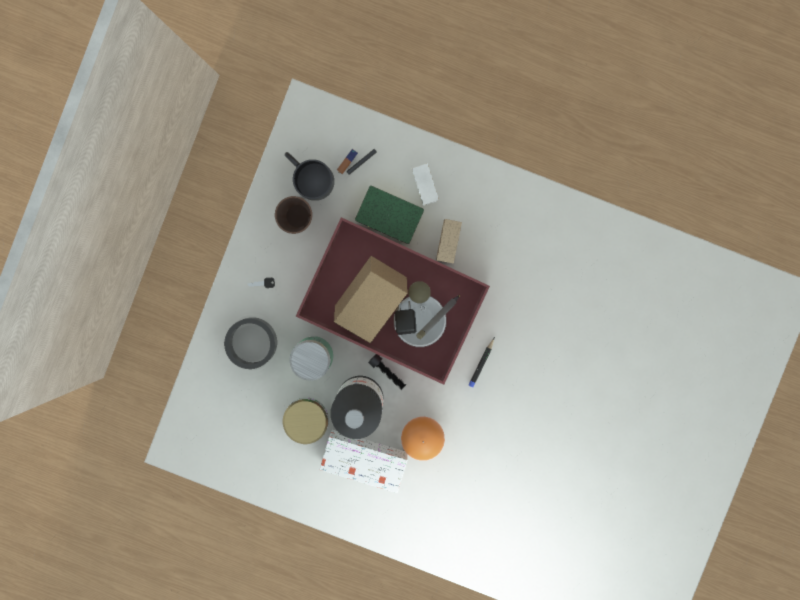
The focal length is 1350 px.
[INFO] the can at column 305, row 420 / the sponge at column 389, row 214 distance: 0.41 metres
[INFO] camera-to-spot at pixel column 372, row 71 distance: 3.31 metres
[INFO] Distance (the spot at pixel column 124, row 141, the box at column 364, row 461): 0.77 metres
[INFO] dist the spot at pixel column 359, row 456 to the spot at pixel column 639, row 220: 0.68 metres
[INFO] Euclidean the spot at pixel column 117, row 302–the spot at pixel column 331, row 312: 0.79 metres
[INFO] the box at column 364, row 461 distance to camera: 2.46 metres
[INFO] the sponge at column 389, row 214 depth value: 2.52 metres
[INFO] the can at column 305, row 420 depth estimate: 2.52 metres
